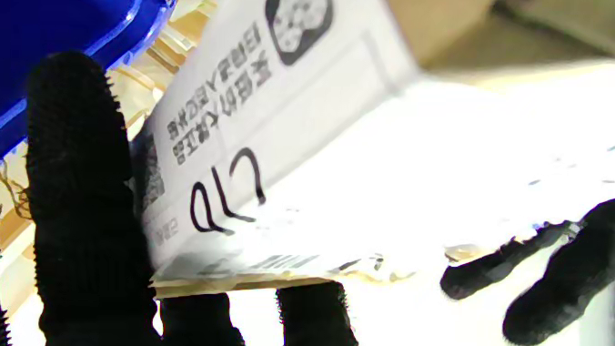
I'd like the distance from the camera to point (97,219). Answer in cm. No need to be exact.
around 9cm
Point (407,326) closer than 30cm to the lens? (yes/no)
no
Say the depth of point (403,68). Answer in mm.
around 51mm
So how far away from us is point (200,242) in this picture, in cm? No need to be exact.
around 8cm
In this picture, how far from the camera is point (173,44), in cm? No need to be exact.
around 91cm
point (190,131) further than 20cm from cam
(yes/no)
no
